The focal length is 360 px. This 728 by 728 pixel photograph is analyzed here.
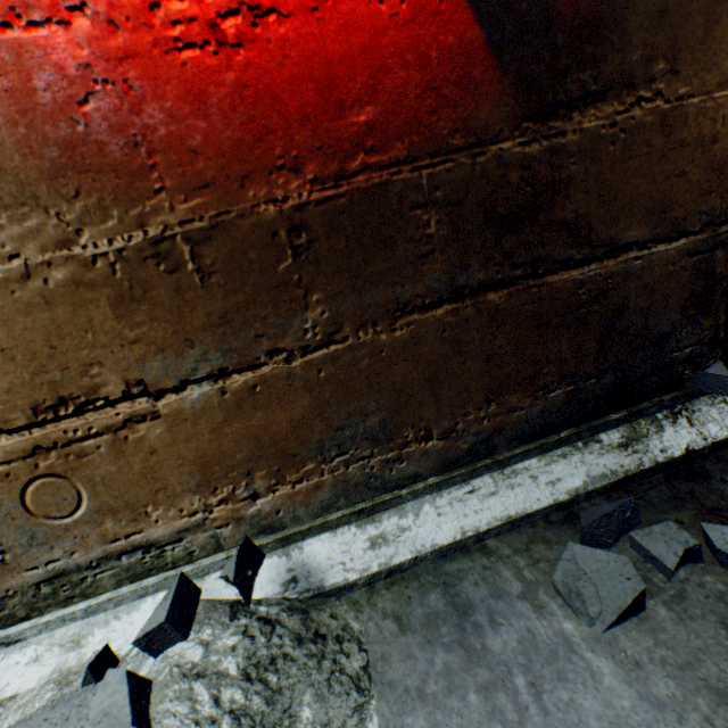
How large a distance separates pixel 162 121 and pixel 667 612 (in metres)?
1.33

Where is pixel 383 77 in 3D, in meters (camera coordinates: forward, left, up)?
(0.71, -0.04, 0.56)

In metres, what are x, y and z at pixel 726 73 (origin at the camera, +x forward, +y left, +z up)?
(0.85, -0.85, 0.68)

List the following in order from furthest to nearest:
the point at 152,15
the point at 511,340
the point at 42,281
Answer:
the point at 511,340, the point at 42,281, the point at 152,15

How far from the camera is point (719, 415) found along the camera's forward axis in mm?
1072

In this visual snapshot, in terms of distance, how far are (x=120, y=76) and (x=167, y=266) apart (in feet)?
1.04

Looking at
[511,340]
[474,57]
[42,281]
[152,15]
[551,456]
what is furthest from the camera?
[551,456]

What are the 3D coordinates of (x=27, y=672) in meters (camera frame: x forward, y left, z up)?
(0.83, 0.77, -0.71)

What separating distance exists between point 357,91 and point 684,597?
119 centimetres

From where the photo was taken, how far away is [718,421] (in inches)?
42.0

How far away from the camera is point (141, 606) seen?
0.88 m

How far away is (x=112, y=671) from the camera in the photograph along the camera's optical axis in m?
0.72

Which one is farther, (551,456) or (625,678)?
(551,456)

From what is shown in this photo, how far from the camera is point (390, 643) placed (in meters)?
0.78

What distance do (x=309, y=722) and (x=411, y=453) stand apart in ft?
1.83

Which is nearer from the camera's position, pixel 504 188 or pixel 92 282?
pixel 92 282

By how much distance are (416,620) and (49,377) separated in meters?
0.93

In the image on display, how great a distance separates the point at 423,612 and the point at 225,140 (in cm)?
107

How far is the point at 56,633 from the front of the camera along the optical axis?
861 mm

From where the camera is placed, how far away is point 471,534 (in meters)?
0.95

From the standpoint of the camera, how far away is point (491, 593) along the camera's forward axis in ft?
2.73

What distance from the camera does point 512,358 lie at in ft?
3.09

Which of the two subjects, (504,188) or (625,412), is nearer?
(504,188)
